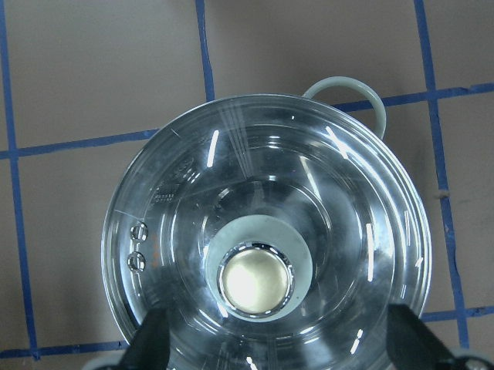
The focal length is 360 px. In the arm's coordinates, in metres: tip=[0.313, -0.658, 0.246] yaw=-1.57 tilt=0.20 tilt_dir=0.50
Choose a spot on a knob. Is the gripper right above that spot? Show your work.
Knob: pixel (256, 282)
Spot straight below the gripper: (277, 295)
Offset right in the picture ~ -0.012 m
Offset up in the picture ~ 0.007 m
Picture right, in the arm's axes = (cos(yaw), sin(yaw)) = (cos(-1.57), sin(-1.57)) = (0.001, -1.000)
Picture up, in the arm's axes = (-sin(yaw), cos(yaw)) = (1.000, 0.001)
Move = offset right * picture right + offset up * picture up = -0.012 * (0.001, -1.000) + 0.007 * (1.000, 0.001) = (0.007, 0.012) m
New position = tip + move = (0.313, -0.658) + (0.007, 0.012) = (0.320, -0.646) m
Length of the move = sqrt(0.007**2 + 0.012**2) = 0.014 m
Lined up (within 0.02 m)? 0.014 < 0.02, so yes
